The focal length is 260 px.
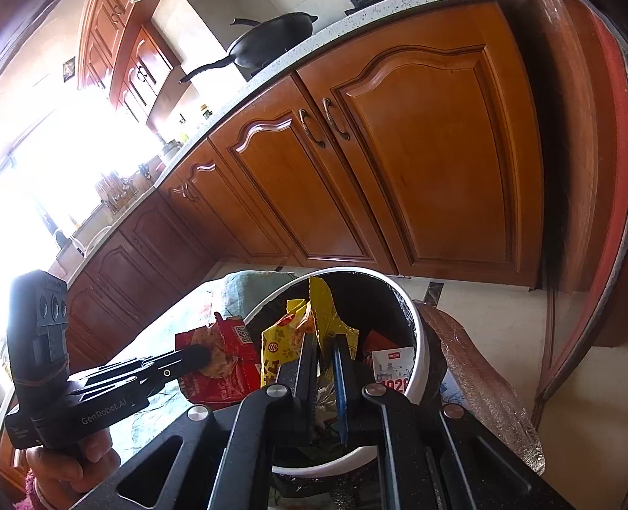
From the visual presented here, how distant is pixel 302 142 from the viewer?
62.5 centimetres

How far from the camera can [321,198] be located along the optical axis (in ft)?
2.462

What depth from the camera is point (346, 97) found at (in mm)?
476

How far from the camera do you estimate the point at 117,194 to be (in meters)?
1.426

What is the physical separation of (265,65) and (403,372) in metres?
0.942

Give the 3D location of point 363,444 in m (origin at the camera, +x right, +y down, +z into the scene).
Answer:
(0.015, 0.059, 0.062)

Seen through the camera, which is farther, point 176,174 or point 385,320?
point 176,174

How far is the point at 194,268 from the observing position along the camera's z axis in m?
1.580

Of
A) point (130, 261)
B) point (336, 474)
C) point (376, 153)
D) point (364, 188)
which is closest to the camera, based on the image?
point (336, 474)

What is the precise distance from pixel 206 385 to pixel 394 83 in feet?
1.806

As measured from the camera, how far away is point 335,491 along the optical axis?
0.124 metres

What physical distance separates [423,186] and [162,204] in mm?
1507

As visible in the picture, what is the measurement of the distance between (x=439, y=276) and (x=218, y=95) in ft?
4.017

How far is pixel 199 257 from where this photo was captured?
159.7 centimetres

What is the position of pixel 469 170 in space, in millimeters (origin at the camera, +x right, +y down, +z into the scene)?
(328, -186, 450)

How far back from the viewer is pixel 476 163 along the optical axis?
429 mm

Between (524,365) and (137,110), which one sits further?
(137,110)

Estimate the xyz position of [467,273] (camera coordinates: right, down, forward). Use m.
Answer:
(0.445, 0.048, 0.643)

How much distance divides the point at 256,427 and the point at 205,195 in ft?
3.949

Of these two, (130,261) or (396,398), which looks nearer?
(396,398)

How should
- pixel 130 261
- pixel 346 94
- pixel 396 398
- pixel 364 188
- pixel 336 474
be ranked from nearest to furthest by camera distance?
pixel 396 398
pixel 336 474
pixel 346 94
pixel 364 188
pixel 130 261

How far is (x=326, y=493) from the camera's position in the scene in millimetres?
125

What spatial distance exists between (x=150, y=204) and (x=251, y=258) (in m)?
0.781
